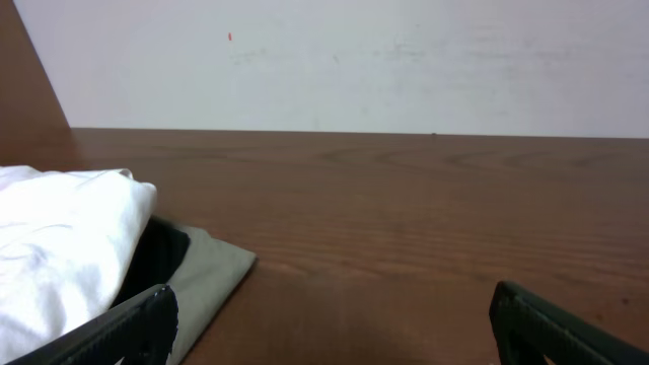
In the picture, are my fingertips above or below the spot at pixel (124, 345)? above
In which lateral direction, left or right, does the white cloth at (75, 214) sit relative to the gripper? left
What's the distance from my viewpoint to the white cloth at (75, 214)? around 0.228 m
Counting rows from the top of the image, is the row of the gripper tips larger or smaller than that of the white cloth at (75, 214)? larger
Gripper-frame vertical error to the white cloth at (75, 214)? 0.048 m down
